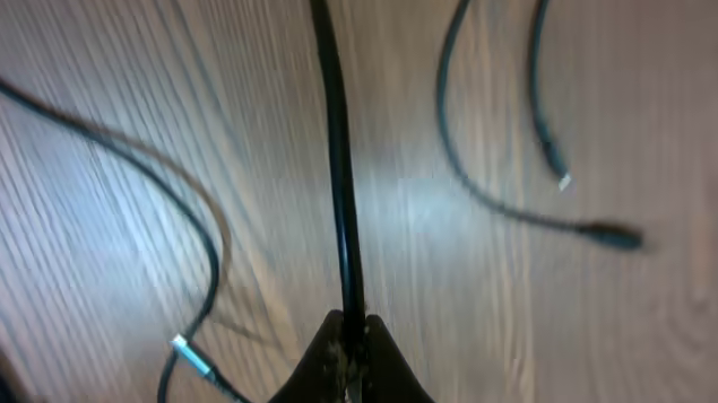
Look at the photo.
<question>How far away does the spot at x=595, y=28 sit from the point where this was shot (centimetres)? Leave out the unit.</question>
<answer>20</answer>
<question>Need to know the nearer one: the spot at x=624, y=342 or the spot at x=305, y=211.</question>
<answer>spot at x=305, y=211</answer>
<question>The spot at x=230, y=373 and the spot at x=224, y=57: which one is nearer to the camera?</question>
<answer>spot at x=224, y=57</answer>
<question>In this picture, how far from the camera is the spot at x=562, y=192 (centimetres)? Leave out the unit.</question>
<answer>23</answer>
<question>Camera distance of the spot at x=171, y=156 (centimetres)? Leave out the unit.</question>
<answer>21</answer>
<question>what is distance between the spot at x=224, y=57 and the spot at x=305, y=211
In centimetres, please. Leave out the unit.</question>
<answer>10</answer>
